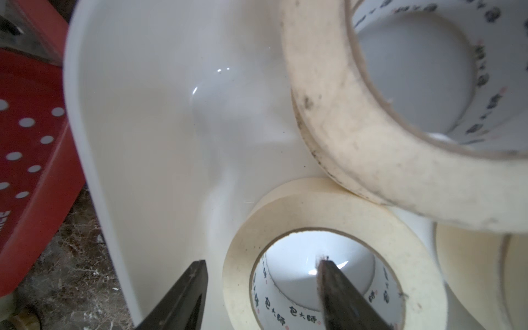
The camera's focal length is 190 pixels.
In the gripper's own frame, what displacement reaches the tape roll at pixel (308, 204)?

2.5 cm right; 2.4 cm up; 1.9 cm forward

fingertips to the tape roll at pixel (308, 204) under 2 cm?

Nope

